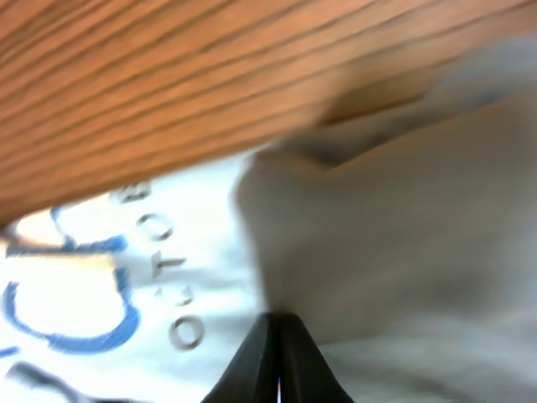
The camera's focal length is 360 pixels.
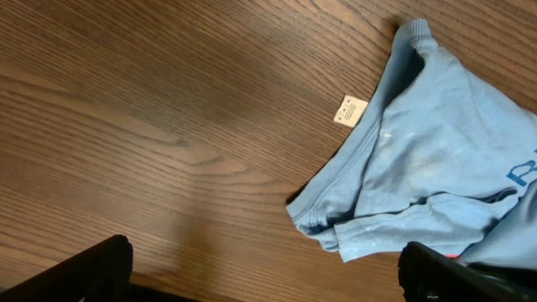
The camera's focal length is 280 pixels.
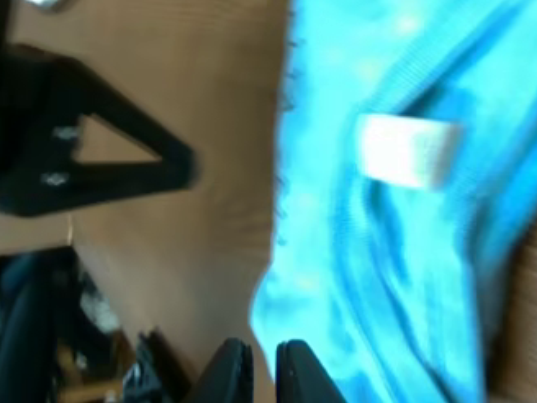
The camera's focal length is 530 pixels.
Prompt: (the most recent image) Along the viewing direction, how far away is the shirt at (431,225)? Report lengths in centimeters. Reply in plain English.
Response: Around 21.2 cm.

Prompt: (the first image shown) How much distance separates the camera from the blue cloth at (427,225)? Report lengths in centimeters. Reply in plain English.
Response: 12.2 cm, roughly.

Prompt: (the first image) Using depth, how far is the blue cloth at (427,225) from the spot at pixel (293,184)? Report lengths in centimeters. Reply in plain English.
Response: Roughly 4.8 cm in a straight line.

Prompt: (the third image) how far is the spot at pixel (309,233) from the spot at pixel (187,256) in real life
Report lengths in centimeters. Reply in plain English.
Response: ~26.4 cm

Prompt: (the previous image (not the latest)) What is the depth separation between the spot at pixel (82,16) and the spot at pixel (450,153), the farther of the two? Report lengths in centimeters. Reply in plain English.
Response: Around 6.1 cm, I think.

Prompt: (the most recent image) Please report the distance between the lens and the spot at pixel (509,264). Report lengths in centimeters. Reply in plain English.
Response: The depth is 23.5 cm.

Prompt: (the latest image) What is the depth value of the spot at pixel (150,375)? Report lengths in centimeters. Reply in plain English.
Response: It's 53.4 cm away.

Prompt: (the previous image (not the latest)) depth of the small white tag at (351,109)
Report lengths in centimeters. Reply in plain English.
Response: It's 25.7 cm away.

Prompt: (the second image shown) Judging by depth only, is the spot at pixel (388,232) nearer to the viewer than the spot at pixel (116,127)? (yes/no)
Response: No.

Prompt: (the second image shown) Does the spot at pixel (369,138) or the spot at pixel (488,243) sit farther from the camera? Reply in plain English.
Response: The spot at pixel (488,243) lies farther out.

